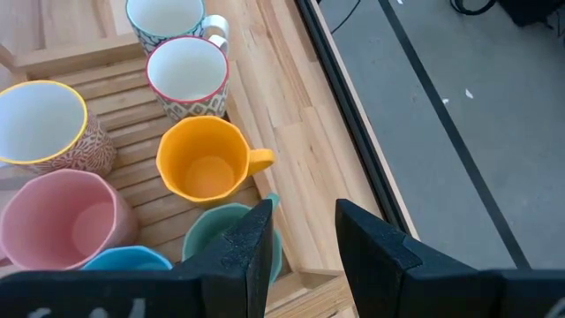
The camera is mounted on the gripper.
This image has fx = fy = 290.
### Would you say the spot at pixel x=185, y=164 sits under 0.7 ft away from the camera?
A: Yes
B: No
B: No

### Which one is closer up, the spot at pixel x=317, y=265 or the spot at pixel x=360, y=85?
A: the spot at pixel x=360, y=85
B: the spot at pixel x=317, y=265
B: the spot at pixel x=317, y=265

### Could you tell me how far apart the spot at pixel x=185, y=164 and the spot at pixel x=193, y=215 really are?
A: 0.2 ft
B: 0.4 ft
A: 0.2 ft

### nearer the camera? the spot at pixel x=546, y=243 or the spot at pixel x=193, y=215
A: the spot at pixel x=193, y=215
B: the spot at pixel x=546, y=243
A: the spot at pixel x=193, y=215

